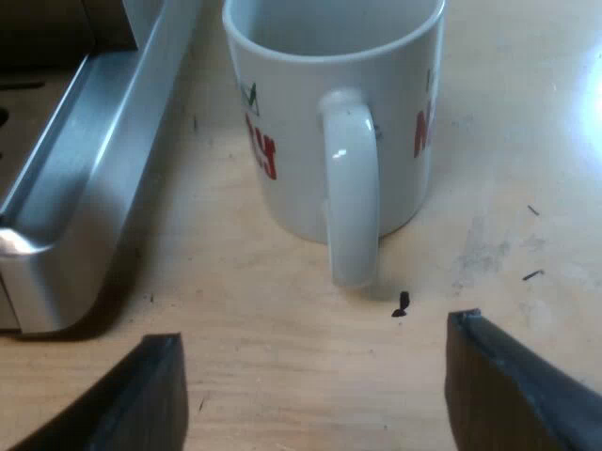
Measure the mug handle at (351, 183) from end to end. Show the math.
Actual size ~ 7.1 cm
Edge pixels: (346, 88), (357, 286)
Apparent size = sqrt((357 - 346)**2 + (286 - 88)**2) = 198 px
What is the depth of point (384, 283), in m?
0.243
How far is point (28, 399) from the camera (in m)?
0.220
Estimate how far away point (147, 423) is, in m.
0.094
